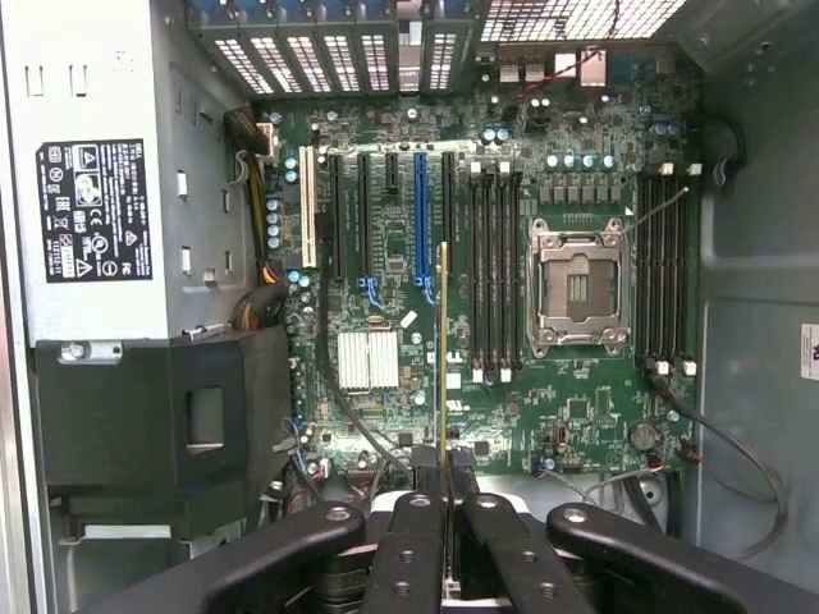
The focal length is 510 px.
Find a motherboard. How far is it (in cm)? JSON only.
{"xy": [544, 186], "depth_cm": 36.7}
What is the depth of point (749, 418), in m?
0.328
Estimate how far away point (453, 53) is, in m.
0.297
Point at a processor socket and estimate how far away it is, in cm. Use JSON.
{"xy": [579, 267], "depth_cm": 37.3}
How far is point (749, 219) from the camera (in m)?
0.329
